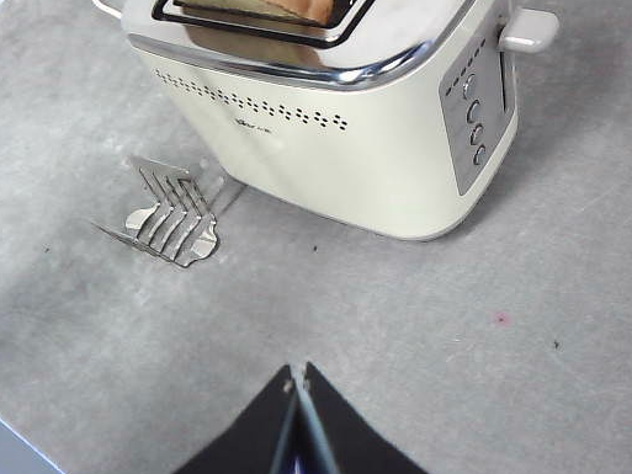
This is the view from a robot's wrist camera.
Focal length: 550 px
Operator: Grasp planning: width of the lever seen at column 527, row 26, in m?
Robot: About 0.028 meters, judging by the image.
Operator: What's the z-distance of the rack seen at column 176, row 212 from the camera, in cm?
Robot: Its depth is about 54.1 centimeters.
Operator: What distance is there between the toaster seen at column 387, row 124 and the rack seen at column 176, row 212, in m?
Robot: Roughly 0.287 meters.
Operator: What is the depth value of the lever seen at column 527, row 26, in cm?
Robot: Around 31.7 centimeters.
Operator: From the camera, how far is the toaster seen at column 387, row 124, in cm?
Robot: Estimated at 30.9 centimeters.
